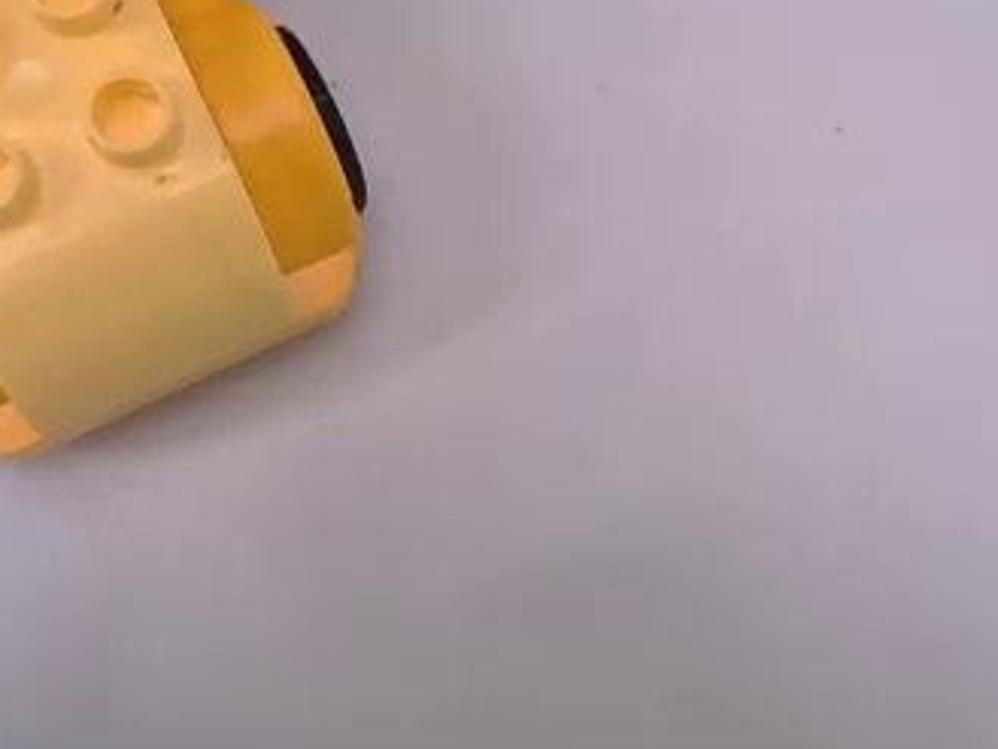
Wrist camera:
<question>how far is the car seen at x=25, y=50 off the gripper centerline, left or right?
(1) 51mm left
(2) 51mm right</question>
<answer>(1)</answer>
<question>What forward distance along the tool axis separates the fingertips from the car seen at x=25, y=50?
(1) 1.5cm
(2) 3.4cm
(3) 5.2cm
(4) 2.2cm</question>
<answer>(3)</answer>
